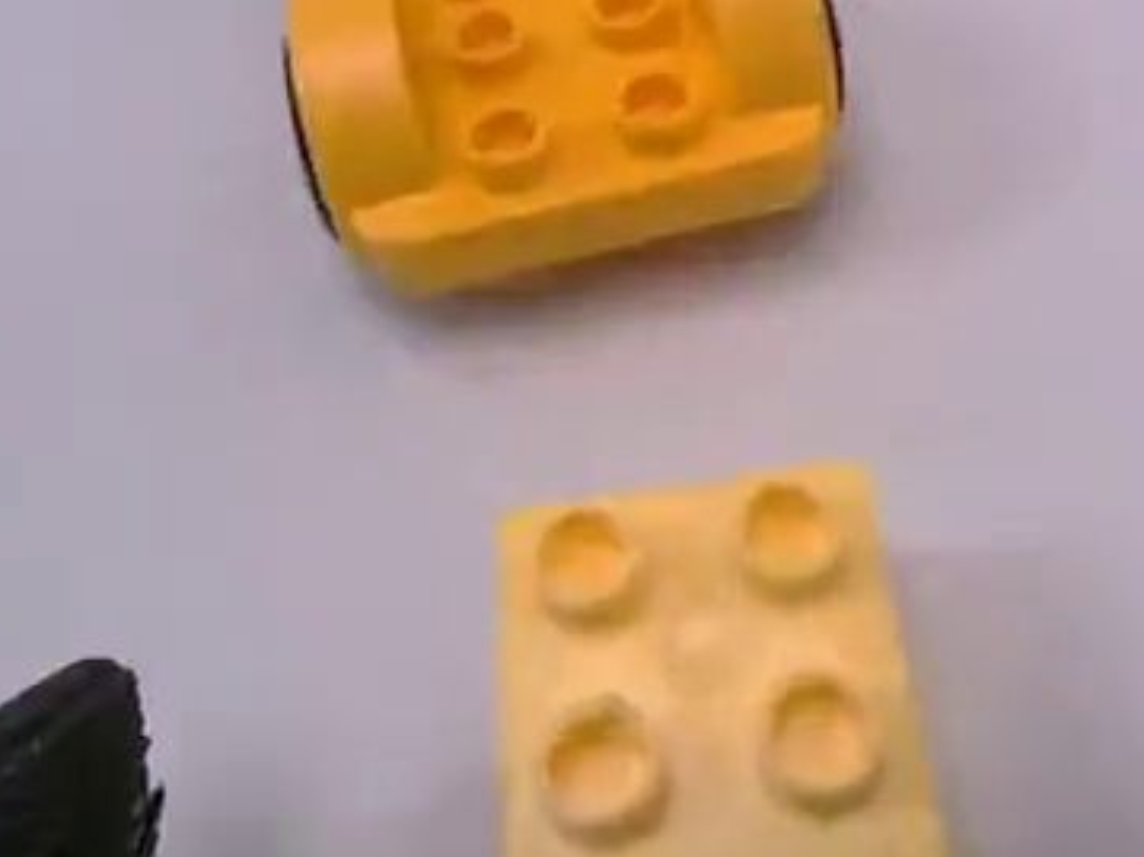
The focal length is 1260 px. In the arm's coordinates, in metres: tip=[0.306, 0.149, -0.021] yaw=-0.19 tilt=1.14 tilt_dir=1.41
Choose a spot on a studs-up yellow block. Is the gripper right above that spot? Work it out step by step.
Studs-up yellow block: at (718, 734)
Where the gripper would land: (699, 732)
Error right in the picture: about 0.001 m
Error up in the picture: about 0.000 m
Picture right, in the arm's axes = (cos(yaw), sin(yaw)) = (cos(-0.19), sin(-0.19)) = (0.982, -0.189)
Picture up, in the arm's axes = (-sin(yaw), cos(yaw)) = (0.189, 0.982)
Move = error right * picture right + error up * picture up = 0.001 * (0.982, -0.189) + 0.000 * (0.189, 0.982) = (0.001, 0.000) m
Target = tip + move = (0.306, 0.149) + (0.001, 0.000) = (0.307, 0.149) m
Length of the move = sqrt(0.001^2 + 0.000^2) = 0.001 m
Lined up (within 0.02 m)? 0.001 < 0.02, so yes
